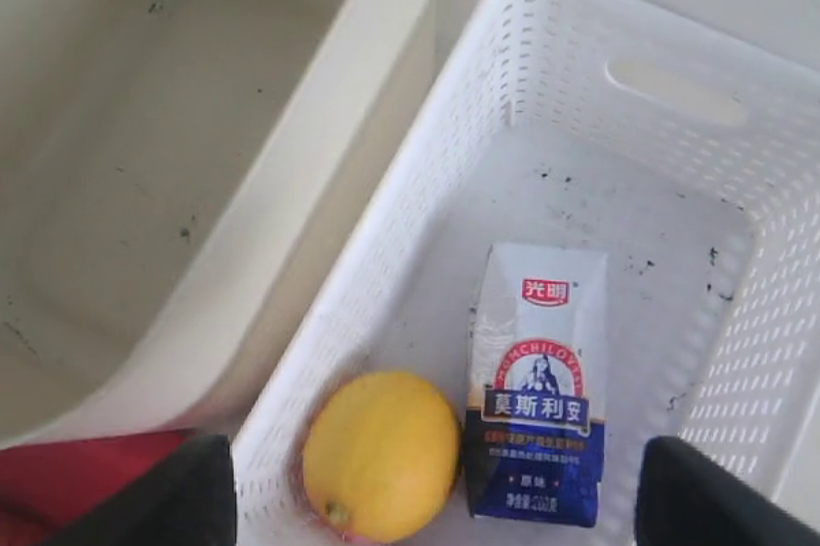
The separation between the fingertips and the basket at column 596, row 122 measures 0.210 m.
